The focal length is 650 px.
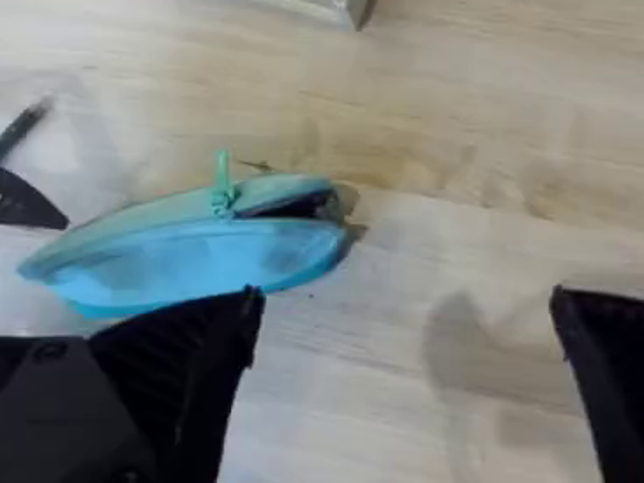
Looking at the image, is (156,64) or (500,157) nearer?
(500,157)

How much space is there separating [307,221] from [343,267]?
0.08 m

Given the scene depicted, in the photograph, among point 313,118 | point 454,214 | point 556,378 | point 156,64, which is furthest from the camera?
point 156,64

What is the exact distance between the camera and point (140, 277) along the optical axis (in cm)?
47.1

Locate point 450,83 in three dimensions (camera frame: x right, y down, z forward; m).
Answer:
(0.101, -0.124, 0.501)

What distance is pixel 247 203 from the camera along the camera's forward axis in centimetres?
43.6

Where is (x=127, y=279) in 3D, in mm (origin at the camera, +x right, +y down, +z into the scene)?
(-134, 27, 472)

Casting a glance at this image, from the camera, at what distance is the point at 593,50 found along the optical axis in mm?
476

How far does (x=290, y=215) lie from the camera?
0.45 metres

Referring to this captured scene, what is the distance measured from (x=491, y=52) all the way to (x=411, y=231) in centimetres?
15.4

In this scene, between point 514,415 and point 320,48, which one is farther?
point 320,48

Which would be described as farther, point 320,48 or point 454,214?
point 320,48

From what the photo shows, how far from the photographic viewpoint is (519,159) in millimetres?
480

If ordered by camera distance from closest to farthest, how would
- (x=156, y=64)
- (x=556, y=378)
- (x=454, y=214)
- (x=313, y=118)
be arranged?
(x=556, y=378)
(x=454, y=214)
(x=313, y=118)
(x=156, y=64)

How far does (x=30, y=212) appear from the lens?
461mm

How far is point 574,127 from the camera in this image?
47.2cm

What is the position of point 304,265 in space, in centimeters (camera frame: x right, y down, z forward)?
(-1.2, 1.8, 48.1)

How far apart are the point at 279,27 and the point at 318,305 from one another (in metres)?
0.23

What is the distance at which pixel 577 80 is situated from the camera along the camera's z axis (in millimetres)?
476

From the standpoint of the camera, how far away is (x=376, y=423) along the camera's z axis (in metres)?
0.48

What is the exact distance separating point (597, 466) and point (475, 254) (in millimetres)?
176

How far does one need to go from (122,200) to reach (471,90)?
0.30 metres

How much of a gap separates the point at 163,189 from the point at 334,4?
0.20 m
